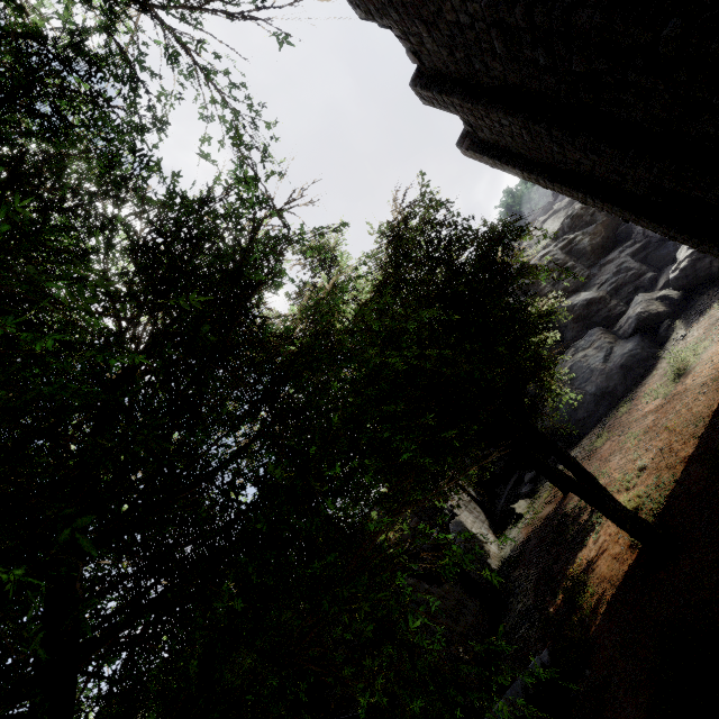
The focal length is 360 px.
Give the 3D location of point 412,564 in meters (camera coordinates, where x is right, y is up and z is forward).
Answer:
(0.34, -1.32, 2.32)

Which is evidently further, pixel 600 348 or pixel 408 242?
pixel 600 348

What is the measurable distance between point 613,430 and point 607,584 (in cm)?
930

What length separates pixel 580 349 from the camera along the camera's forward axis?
866 inches

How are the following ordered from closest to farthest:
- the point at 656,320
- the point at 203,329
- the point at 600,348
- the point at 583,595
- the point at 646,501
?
the point at 203,329 → the point at 583,595 → the point at 646,501 → the point at 656,320 → the point at 600,348

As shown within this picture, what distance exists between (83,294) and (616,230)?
33866mm

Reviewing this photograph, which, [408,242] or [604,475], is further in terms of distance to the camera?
[604,475]

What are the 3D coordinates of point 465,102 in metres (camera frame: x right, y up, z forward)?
(3.19, 7.72, 10.80)

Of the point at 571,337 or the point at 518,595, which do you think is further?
the point at 571,337

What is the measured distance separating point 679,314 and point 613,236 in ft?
34.3

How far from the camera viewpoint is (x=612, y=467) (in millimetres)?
13570

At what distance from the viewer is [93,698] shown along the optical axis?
3018 mm

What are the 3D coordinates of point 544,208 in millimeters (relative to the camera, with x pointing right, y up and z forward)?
(33960, 27767, 66062)

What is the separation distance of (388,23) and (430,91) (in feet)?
10.3

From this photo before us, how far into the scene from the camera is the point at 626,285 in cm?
2270

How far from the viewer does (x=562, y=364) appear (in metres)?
22.8

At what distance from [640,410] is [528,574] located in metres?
8.30

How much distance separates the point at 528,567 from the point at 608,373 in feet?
37.8

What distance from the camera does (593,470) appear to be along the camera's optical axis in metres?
14.9

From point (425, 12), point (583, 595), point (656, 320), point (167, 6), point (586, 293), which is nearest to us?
point (167, 6)

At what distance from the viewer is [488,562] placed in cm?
1677

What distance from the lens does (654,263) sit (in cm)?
2294

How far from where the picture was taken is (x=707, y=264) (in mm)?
16984
